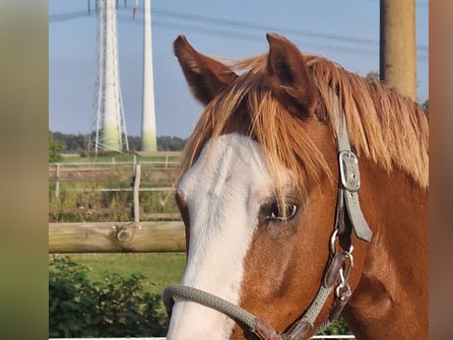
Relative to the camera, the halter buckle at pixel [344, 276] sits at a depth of 1.70 m.
